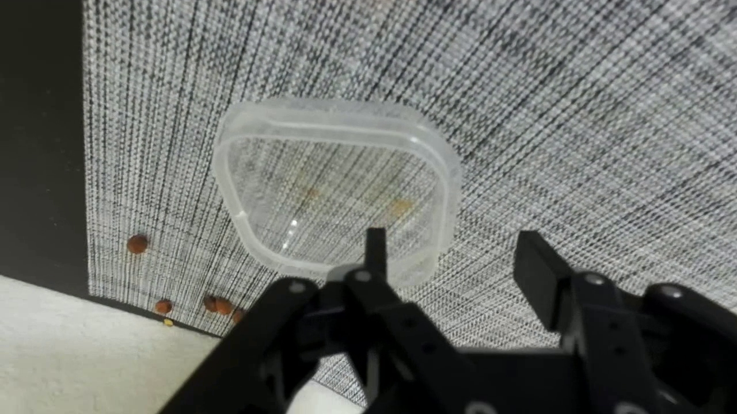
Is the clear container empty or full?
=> It looks empty
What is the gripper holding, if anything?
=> Nothing that can be seen
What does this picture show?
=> A clear plastic container sits on a grey woven mat, with a few small brown pieces near the mat's lower left edge and black gripper fingers reaching in from the bottom.
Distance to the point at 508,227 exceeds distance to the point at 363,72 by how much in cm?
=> 5.1
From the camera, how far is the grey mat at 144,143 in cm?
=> 19.8
